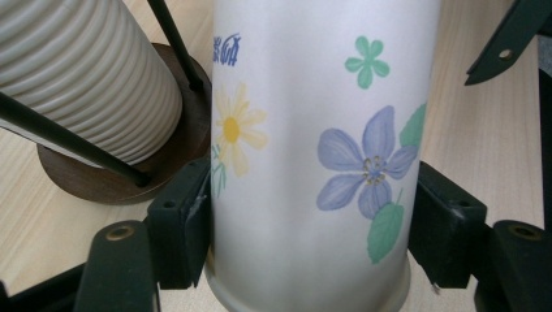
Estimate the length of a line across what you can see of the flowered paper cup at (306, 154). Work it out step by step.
Physical size ≈ 4.6 cm
Edge pixels: (211, 152), (418, 158)
Apparent size = √((418 − 211)² + (158 − 152)²) = 207 px
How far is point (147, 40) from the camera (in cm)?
13.5
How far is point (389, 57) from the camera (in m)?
0.049
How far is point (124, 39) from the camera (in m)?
0.112
